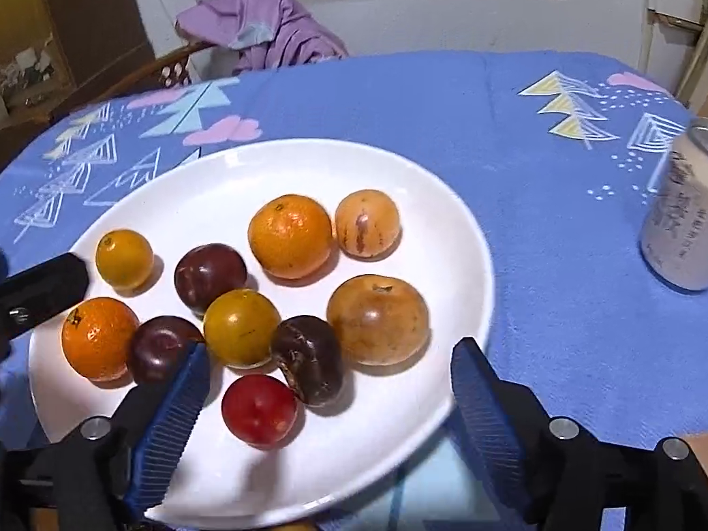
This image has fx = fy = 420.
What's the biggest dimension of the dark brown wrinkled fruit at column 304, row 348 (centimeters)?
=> 3.7 cm.
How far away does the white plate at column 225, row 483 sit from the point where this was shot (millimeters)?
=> 154 mm.
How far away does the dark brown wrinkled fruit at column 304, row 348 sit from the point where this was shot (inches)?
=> 6.2 in.
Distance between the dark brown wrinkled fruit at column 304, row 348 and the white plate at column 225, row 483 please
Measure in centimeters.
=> 7.2 cm.
